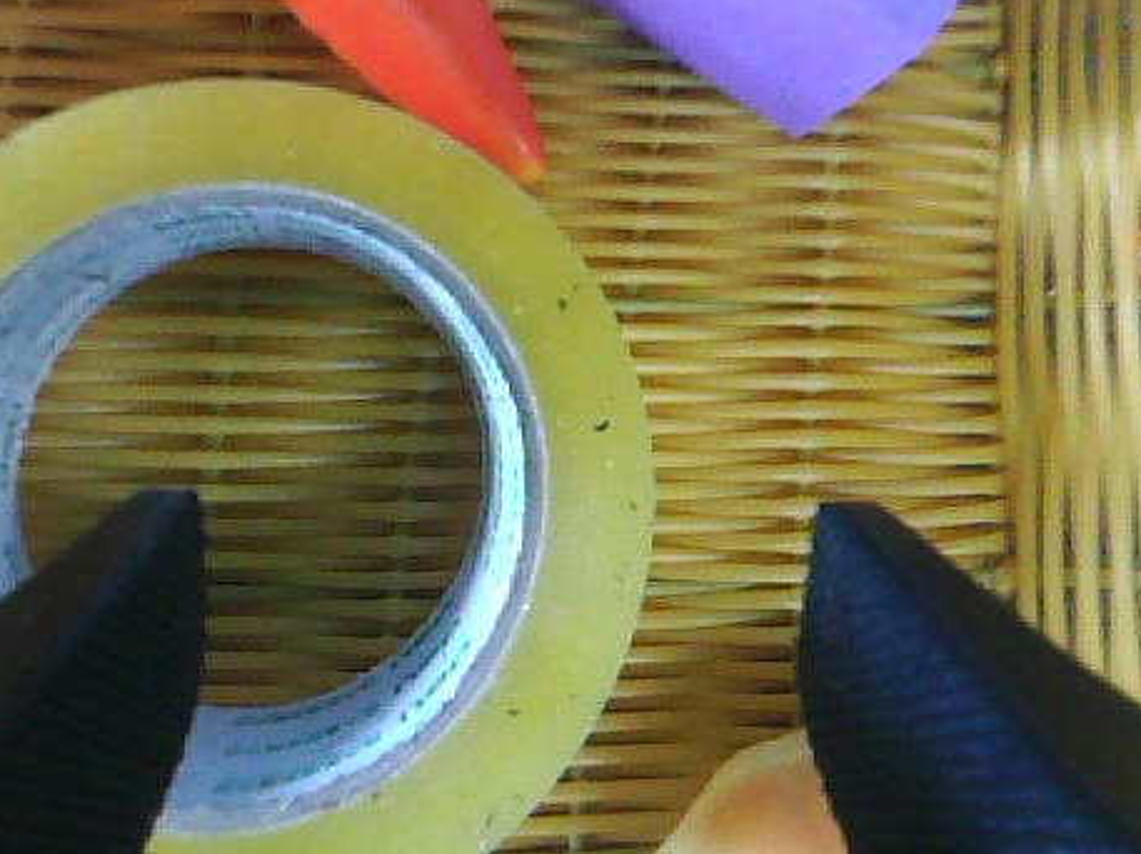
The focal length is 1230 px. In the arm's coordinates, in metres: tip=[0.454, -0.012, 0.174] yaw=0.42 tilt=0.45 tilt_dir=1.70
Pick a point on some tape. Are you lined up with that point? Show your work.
Tape: at (348, 800)
Where the gripper would land: (480, 543)
Gap right in the image ≈ -0.019 m
Gap up in the image ≈ -0.030 m
Image right, in the arm's axes = (cos(yaw), sin(yaw)) = (cos(0.42), sin(0.42)) = (0.913, 0.408)
Image up, in the arm's axes = (-sin(yaw), cos(yaw)) = (-0.408, 0.913)
Move = gap right × image right + gap up × image up = -0.019 × (0.913, 0.408) + (-0.030) × (-0.408, 0.913) = (-0.005, -0.035) m
Goal = tip + move = (0.454, -0.012) + (-0.005, -0.035) = (0.449, -0.047) m
Distance to move = √((-0.005)² + (-0.035)²) = 0.035 m
Lined up (within 0.02 m)? 0.035 ≥ 0.02, so no
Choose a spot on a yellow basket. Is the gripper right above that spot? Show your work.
Yellow basket: at (1002, 308)
Where the gripper would land: (480, 543)
Gap right in the image ≈ 0.100 m
Gap up in the image ≈ 0.034 m
Image right, in the arm's axes = (cos(yaw), sin(yaw)) = (cos(0.42), sin(0.42)) = (0.913, 0.408)
Image up, in the arm's axes = (-sin(yaw), cos(yaw)) = (-0.408, 0.913)
Move = gap right × image right + gap up × image up = 0.100 × (0.913, 0.408) + 0.034 × (-0.408, 0.913) = (0.077, 0.072) m
Goal = tip + move = (0.454, -0.012) + (0.077, 0.072) = (0.531, 0.060) m
Distance to move = √(0.077² + 0.072²) = 0.105 m
Lined up (within 0.02 m)? 0.105 ≥ 0.02, so no
